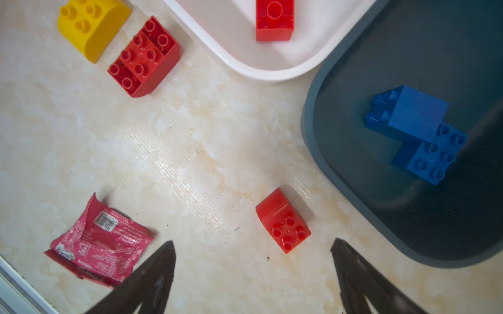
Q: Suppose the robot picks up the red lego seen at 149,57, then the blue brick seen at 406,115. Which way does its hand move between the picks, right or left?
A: right
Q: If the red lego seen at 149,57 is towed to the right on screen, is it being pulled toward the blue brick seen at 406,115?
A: yes
